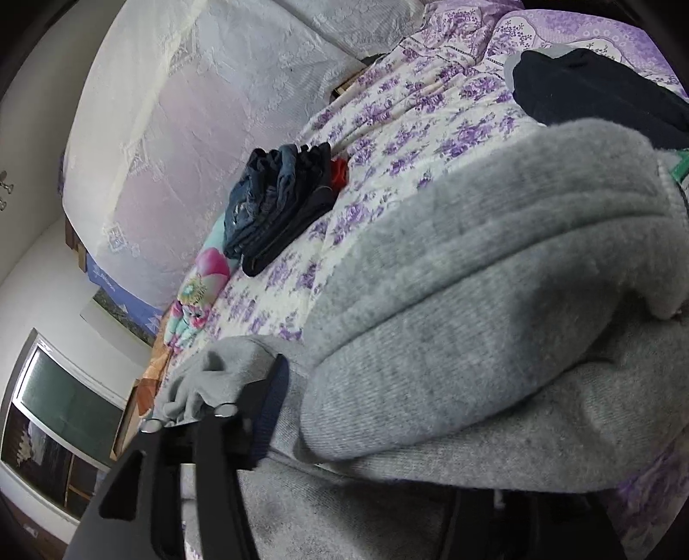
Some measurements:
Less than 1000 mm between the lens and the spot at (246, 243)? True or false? True.
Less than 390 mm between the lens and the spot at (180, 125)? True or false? False.
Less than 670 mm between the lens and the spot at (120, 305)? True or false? False.
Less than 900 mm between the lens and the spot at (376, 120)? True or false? True.
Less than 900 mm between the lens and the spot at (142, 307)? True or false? False.
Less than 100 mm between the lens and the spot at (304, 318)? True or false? False.
